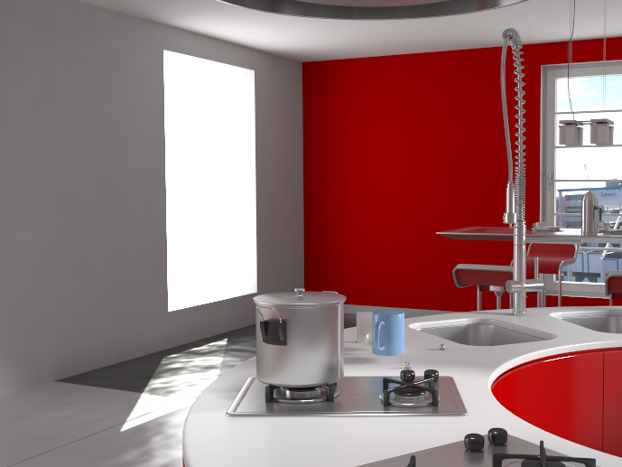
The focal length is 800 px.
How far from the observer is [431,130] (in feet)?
25.3

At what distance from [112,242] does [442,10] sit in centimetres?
477

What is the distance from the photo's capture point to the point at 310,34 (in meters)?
6.84

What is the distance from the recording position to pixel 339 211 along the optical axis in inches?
324

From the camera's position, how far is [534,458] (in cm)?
114

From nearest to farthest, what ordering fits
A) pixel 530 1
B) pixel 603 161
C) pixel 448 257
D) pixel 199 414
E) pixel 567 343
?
pixel 199 414 → pixel 567 343 → pixel 530 1 → pixel 603 161 → pixel 448 257

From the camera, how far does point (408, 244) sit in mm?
7889

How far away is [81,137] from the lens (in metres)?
5.73

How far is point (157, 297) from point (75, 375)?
38.7 inches

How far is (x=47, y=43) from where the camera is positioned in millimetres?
5450

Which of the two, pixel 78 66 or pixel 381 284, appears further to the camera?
pixel 381 284

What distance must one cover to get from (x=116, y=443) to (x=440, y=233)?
7.89 ft

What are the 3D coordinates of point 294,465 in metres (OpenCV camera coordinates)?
(-0.02, 0.36, 1.24)

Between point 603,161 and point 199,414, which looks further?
point 603,161

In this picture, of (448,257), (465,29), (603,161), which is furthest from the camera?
(448,257)

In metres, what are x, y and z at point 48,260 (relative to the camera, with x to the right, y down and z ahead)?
(-1.75, 0.18, 5.50)

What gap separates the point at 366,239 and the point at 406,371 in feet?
21.0

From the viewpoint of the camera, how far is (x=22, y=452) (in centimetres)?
408

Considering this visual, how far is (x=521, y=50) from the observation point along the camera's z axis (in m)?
7.23

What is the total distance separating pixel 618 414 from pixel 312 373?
42.4 inches

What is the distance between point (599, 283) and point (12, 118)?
198 inches

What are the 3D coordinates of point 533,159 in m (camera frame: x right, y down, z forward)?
(2.05, -0.68, 7.23)

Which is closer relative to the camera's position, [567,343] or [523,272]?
[567,343]
